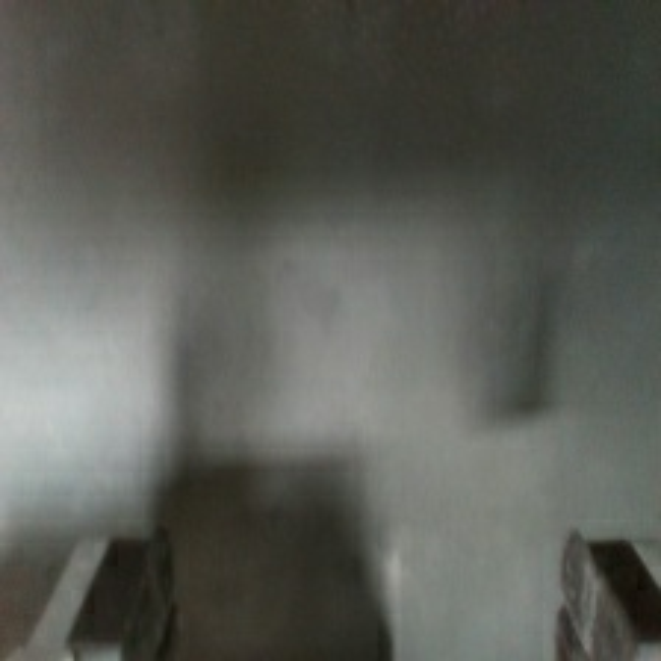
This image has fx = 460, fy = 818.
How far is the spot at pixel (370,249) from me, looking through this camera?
approximately 89 millimeters
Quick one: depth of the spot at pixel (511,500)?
approximately 103 millimeters
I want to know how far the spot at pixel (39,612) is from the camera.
approximately 103 millimeters
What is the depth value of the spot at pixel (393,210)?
approximately 87 millimeters
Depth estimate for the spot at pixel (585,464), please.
approximately 102 millimeters
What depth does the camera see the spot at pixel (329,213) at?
approximately 87 millimeters
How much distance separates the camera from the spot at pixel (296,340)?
approximately 92 millimeters
